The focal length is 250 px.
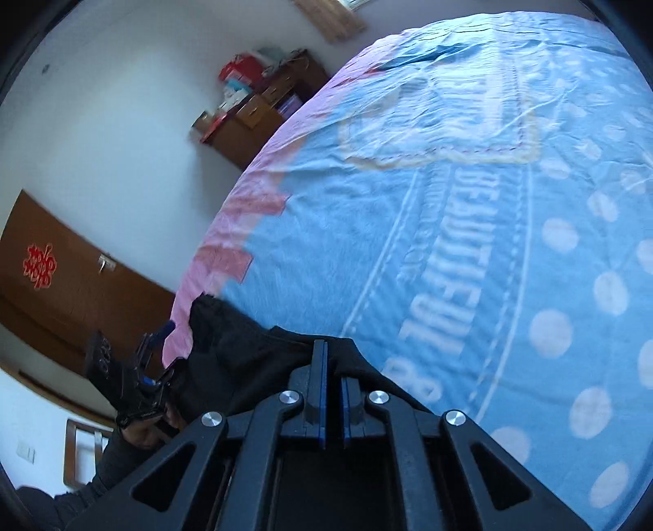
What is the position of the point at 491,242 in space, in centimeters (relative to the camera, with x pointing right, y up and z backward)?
(12.0, 2.8, -15.6)

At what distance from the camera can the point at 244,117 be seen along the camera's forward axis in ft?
4.595

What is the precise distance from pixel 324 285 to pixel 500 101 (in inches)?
12.61

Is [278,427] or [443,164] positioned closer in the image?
[278,427]

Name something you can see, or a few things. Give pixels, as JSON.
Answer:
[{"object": "brown door", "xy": [49, 277]}, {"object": "black pants", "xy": [245, 347]}]

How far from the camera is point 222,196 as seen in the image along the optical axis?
1964mm

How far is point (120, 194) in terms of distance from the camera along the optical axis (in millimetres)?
1353

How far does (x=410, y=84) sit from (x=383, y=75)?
0.159 meters

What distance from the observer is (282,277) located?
11.78 inches

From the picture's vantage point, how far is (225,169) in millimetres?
1928

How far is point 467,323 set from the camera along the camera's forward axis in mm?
145

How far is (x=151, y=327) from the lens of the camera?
1608mm

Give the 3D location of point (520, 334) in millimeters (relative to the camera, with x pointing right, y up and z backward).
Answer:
(117, -32, -118)

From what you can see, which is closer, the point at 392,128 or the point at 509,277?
the point at 509,277

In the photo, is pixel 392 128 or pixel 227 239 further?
pixel 227 239

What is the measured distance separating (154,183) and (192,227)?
51.8 cm

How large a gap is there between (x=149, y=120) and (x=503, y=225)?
2386 millimetres

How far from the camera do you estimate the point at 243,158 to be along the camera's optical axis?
1817mm
